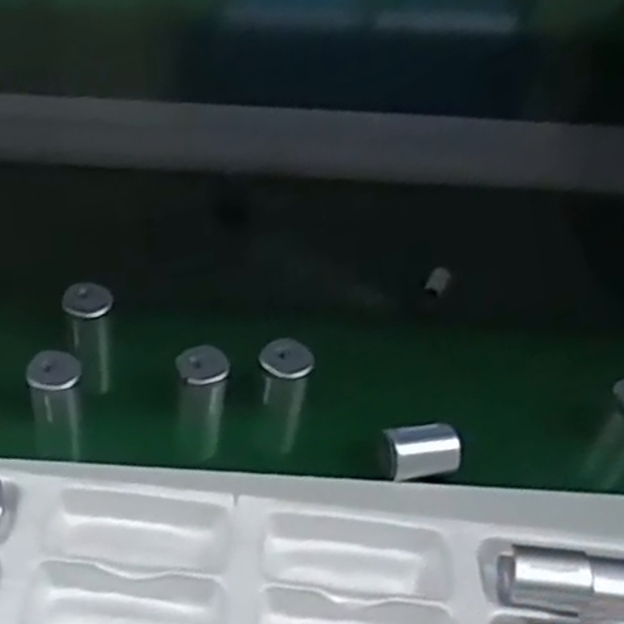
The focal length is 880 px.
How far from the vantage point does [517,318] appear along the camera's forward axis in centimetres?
92.5

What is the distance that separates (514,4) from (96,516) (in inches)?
79.10

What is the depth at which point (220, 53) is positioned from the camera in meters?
2.573

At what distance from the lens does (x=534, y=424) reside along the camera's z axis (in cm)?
91.2

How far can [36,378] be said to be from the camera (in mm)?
473

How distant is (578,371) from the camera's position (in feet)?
2.913

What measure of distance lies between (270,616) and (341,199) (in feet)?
2.107

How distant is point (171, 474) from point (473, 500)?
0.162 metres

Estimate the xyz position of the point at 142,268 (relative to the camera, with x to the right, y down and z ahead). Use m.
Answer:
(-0.146, -0.036, 0.755)

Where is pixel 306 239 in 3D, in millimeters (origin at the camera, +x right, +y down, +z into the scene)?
(-10, -76, 1009)

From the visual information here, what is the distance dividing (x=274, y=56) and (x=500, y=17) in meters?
0.623

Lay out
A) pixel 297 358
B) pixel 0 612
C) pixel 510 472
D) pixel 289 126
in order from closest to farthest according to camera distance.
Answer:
pixel 0 612
pixel 297 358
pixel 289 126
pixel 510 472

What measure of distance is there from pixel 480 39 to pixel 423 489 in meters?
1.918

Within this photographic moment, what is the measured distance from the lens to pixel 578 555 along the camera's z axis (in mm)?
431

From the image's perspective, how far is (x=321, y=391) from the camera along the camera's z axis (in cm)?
101.1

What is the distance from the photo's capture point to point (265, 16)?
2508mm

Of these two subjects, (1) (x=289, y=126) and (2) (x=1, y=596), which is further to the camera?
(1) (x=289, y=126)

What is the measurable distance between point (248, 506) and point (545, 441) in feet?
1.750

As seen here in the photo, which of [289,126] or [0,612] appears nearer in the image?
[0,612]

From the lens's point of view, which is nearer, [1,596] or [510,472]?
[1,596]

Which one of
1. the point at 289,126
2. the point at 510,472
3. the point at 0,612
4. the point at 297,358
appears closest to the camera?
the point at 0,612

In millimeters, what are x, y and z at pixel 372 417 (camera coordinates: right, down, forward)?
(65, 120, 994)

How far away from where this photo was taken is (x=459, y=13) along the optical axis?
7.392 feet
